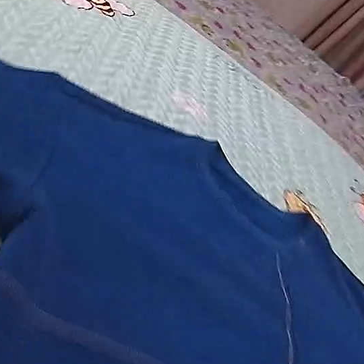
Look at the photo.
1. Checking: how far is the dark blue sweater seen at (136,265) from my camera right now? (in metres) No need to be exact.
0.30 m
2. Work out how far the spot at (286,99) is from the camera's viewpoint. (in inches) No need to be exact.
35 in
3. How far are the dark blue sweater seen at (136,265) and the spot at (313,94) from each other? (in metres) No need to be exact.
0.91 m
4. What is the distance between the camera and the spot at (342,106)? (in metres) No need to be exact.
1.30 m
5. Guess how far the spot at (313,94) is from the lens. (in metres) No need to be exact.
1.11 m
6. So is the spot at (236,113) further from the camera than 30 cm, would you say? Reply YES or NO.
YES
